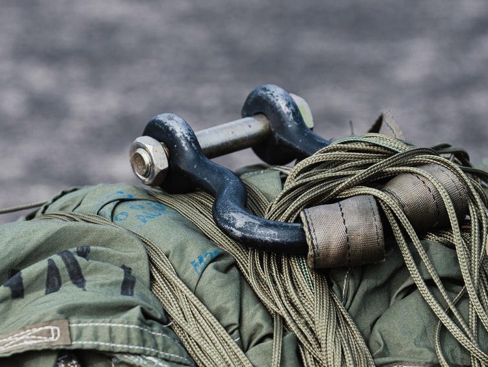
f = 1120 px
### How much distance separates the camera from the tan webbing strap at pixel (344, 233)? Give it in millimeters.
Its depth is about 523 mm.

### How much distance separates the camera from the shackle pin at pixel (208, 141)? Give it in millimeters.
Its depth is about 634 mm.

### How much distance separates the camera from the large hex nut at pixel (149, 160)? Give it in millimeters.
Its depth is about 607 mm.

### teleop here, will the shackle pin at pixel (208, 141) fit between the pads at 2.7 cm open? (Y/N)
Y

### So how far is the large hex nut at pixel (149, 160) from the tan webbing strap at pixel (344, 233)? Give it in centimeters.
13.0 cm or so.

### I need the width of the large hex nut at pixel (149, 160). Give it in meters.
About 0.028 m, judging by the image.

